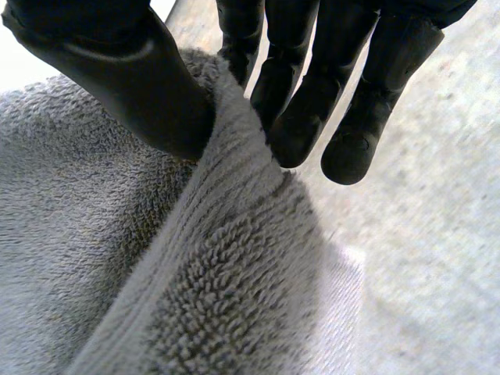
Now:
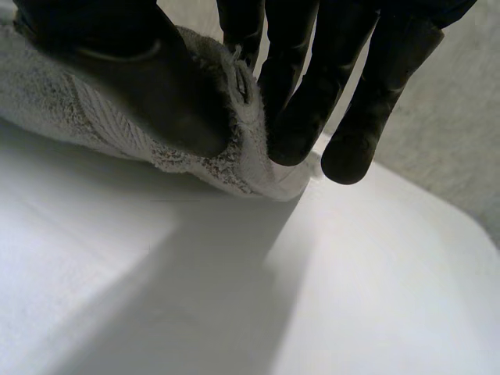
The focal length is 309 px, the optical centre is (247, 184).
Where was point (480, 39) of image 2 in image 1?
[476, 315]
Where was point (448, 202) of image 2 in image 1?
out of view
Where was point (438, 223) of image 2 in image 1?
out of view
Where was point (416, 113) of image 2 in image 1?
[420, 363]
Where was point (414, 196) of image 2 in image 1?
out of view
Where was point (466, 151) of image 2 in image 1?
out of view
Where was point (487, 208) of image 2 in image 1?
out of view
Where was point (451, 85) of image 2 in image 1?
[452, 347]
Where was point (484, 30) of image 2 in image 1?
[479, 308]
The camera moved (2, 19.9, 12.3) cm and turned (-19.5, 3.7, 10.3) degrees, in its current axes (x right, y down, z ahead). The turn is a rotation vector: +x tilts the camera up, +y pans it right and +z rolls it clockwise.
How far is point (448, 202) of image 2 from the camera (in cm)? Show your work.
Same point in image 1: out of view, so can't triangulate
Estimated depth ≈ 59.8 cm
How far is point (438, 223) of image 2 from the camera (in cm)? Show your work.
Same point in image 1: out of view, so can't triangulate
Estimated depth ≈ 47.1 cm
